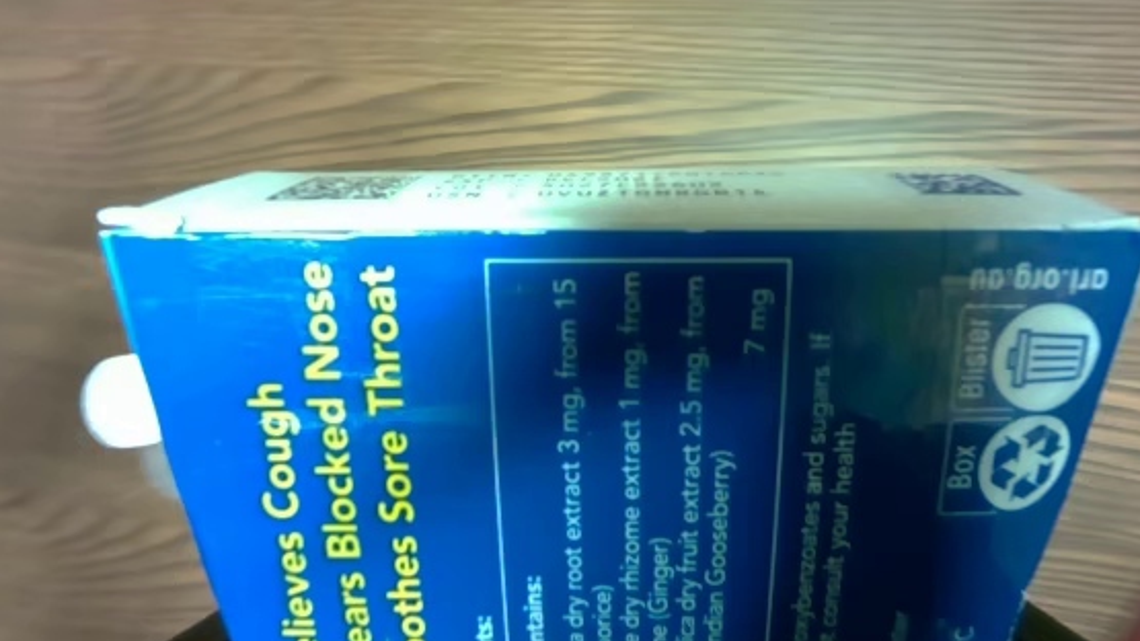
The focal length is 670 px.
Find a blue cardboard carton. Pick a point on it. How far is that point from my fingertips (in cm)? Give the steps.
Where the fingertips would meet: at (625, 572), depth ≈ 9.5 cm
Blue cardboard carton: at (625, 432), depth ≈ 5.7 cm
Ahead = object depth − fingertip depth = 5.7 − 9.5 = -3.8 cm
Right of the fingertips ≈ 0.0 cm
Down from the fingertips ≈ -2.6 cm
Total distance = √(ahead² + right² + down²) = √((-3.8)² + 0.0² + (-2.6)²) = 4.6 cm
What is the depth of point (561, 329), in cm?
5.4
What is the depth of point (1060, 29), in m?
0.313
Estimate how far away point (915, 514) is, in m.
0.060
